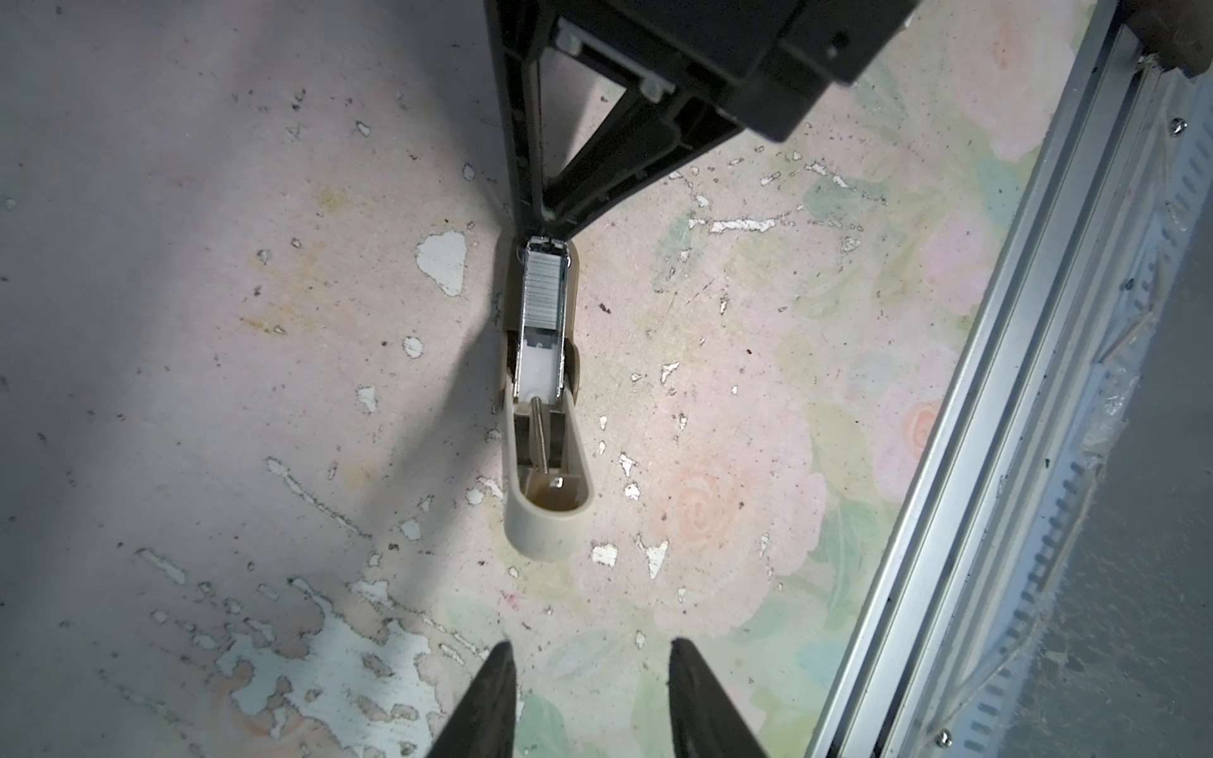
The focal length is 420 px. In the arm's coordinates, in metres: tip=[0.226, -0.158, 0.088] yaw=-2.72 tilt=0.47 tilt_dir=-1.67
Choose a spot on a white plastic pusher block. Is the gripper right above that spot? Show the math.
White plastic pusher block: pixel (539, 367)
Going straight down, the gripper lands at: (537, 533)
Error right in the image ≈ 0.000 m
Error up in the image ≈ 0.063 m
Image right, in the arm's axes = (cos(yaw), sin(yaw)) = (cos(-2.72), sin(-2.72)) = (-0.912, -0.409)
Image up, in the arm's axes = (-sin(yaw), cos(yaw)) = (0.409, -0.912)
Move = error right × image right + error up × image up = 0.000 × (-0.912, -0.409) + 0.063 × (0.409, -0.912) = (0.026, -0.057) m
Target = tip + move = (0.226, -0.158) + (0.026, -0.057) = (0.252, -0.215) m
Length of the move = √(0.026² + (-0.057)²) = 0.063 m
Lined up (within 0.02 m)? 0.063 ≥ 0.02, so no
